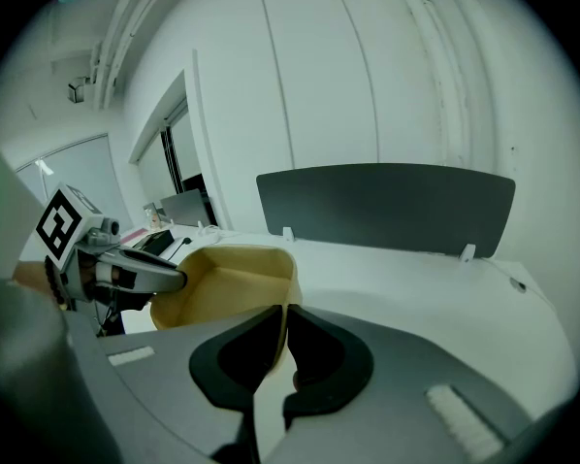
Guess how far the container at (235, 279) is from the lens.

Approx. 17 centimeters

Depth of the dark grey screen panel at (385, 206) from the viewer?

Approx. 35 centimeters

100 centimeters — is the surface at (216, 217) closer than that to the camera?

Yes

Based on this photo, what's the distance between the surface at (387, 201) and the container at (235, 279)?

Approx. 39 centimeters

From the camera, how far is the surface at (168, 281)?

Approx. 13 centimeters

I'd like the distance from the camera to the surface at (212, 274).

Approx. 18 centimeters

